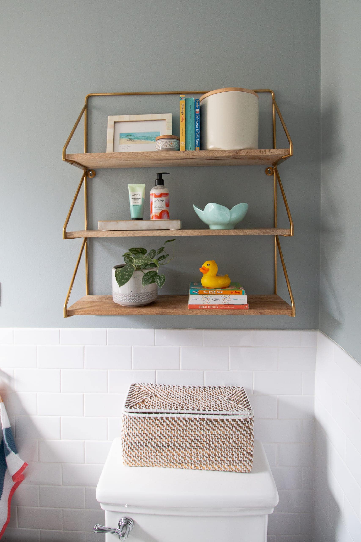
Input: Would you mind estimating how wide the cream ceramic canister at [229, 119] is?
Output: Close to 0.17 m.
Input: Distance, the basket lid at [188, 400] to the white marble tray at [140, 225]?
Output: Close to 0.57 m.
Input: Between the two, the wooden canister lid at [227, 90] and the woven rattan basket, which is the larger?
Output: The woven rattan basket.
